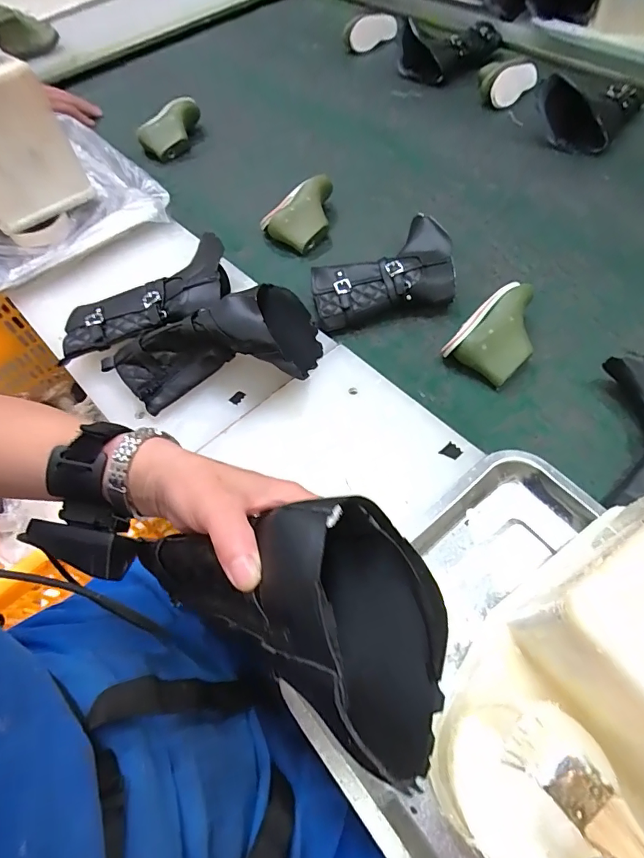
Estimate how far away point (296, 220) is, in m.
0.634
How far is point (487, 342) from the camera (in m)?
0.503
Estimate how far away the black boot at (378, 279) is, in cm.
58.7
